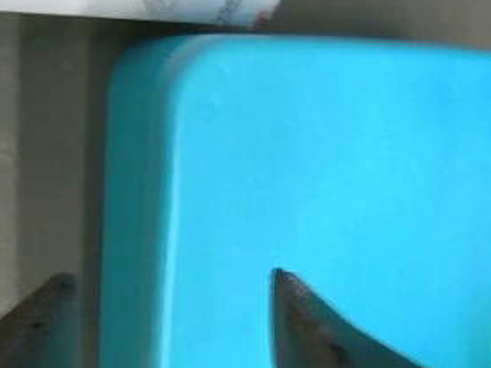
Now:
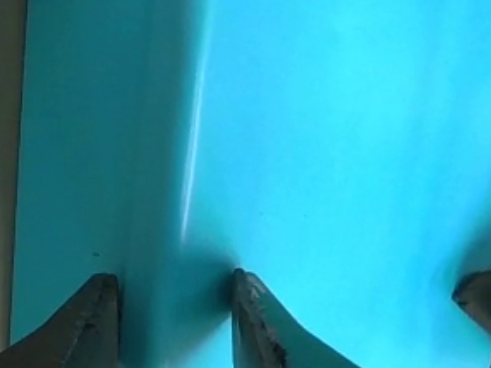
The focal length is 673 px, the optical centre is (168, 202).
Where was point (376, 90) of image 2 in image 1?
[376, 157]
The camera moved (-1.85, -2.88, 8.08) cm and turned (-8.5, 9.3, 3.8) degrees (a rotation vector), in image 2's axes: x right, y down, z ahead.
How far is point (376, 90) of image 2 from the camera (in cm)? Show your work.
Match in image 1: (376, 157)
Lens distortion: small
Corrected for the turn = (376, 157) rotated by (8.5, -9.3, -3.8) degrees = (258, 48)
Shift in x = 258 − 376 = -118 px
Pixels from centre = 258 − 168 = 90 px
Depth = (focal length × move right − pixels from centre × move ahead) ÷ shift = (673 × (-1.85) − 90 × 8.08) ÷ (-118) = (-1245.05 − 727.2) ÷ (-118) = -1972.25 ÷ (-118) = 16.7 cm
